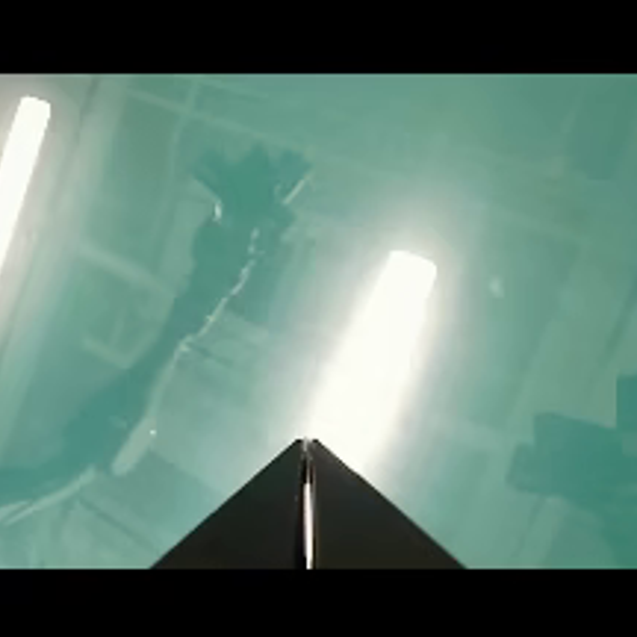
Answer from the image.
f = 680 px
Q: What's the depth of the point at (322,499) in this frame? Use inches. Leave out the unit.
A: 5.3
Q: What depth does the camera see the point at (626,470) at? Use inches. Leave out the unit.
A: 12.9
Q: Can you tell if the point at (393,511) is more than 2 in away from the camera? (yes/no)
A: yes
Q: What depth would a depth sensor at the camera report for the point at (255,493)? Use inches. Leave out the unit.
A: 5.1
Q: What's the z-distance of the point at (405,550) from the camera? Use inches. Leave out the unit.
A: 4.3
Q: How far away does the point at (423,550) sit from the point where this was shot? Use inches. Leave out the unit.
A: 4.3
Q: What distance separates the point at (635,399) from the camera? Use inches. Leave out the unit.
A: 13.0
